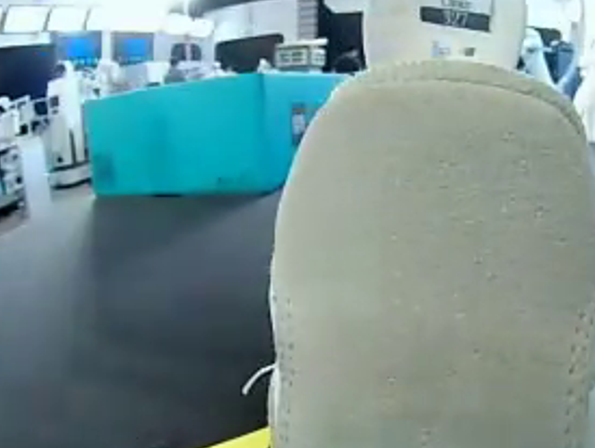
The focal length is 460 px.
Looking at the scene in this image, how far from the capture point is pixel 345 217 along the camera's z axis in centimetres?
7.2

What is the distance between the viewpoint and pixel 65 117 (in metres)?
5.272

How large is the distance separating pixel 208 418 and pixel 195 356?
51 mm

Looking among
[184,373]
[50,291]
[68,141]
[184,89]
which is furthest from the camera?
[68,141]

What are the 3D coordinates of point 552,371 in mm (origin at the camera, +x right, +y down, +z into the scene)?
(37, 22, 58)

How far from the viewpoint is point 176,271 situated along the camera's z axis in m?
0.332

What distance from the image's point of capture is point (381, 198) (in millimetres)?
70

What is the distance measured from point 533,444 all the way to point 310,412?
0.119 feet

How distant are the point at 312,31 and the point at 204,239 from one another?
20.880 ft

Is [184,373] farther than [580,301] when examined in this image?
Yes

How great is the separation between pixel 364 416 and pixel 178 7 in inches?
280.09

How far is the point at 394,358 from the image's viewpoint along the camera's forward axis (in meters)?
0.066

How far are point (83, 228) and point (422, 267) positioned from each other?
1.620ft

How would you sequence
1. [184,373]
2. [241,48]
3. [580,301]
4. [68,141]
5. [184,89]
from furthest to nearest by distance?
[241,48]
[68,141]
[184,89]
[184,373]
[580,301]

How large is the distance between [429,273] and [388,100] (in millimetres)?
29

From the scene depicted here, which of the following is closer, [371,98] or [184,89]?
[371,98]

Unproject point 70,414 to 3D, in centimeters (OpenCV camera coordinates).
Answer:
(-11.1, 8.0, 18.0)

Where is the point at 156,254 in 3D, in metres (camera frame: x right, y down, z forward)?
(-0.120, 0.023, 0.372)

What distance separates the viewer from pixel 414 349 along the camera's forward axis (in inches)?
2.55

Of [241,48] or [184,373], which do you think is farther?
[241,48]

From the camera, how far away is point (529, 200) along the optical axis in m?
0.062

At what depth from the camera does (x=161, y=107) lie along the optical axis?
0.553 m

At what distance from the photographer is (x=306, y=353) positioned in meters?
0.074
